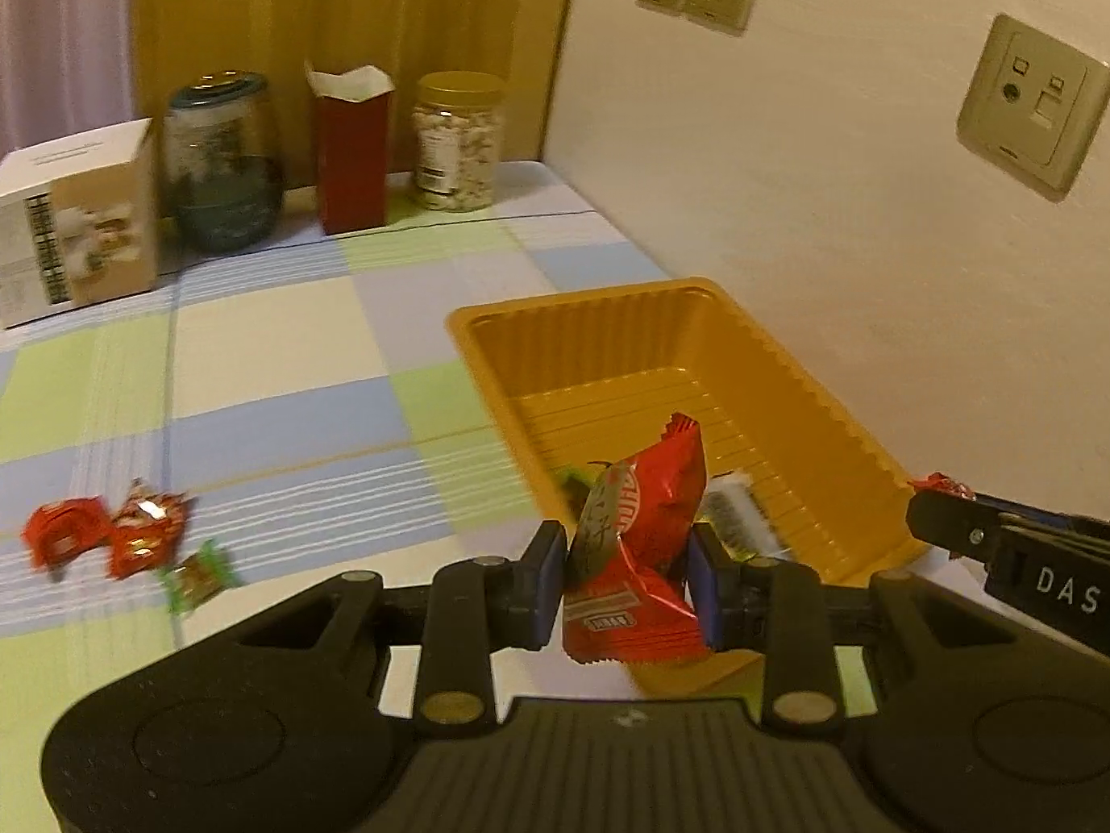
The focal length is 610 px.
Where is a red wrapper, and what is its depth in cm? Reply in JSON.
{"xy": [625, 612], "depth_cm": 13.4}
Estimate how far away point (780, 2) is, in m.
0.403
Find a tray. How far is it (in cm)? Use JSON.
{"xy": [584, 376], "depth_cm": 44.5}
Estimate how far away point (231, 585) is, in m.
0.267
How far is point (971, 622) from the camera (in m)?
0.075
